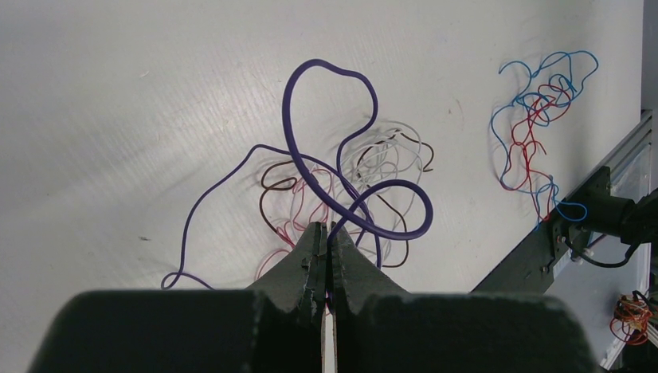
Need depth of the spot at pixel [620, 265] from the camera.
About 46.2 centimeters.
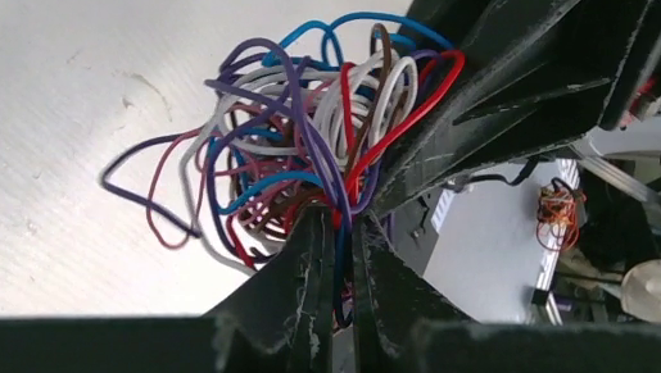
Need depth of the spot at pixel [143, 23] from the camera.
About 30.5 centimeters.
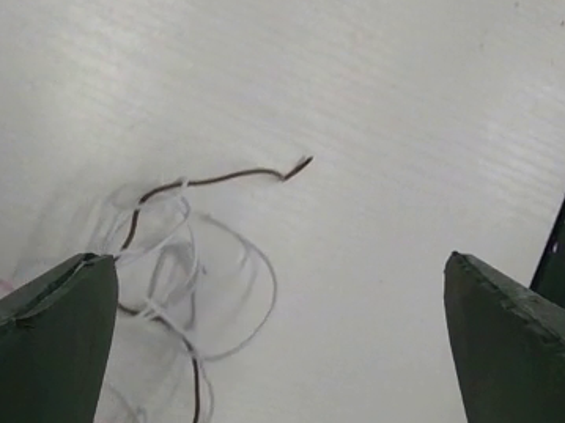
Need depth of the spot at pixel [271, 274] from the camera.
About 29.8 centimeters.
